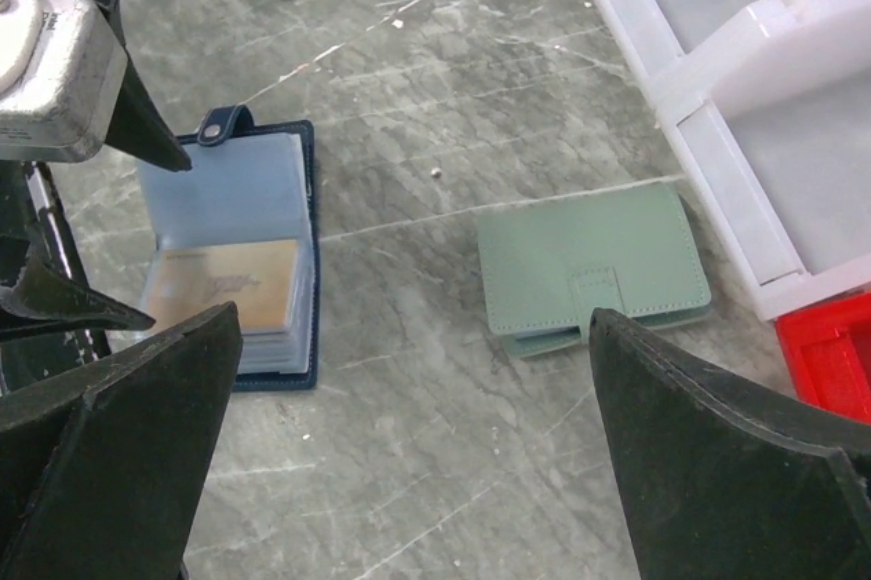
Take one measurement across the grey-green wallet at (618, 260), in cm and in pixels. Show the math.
Physical span ≈ 10.3 cm
Edges: (485, 289), (694, 245)
Apparent span = √((694 − 485)² + (289 − 245)²) = 214 px
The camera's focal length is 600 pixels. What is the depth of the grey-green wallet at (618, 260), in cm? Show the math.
Depth = focal length × physical span / apparent span = 600 × 10.3 / 214 = 28.9 cm
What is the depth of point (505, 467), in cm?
30.3
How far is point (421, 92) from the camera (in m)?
0.376
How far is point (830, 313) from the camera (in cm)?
25.4
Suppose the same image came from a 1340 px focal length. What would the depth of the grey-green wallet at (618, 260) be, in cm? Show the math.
Depth = focal length × physical span / apparent span = 1340 × 10.3 / 214 = 64.5 cm
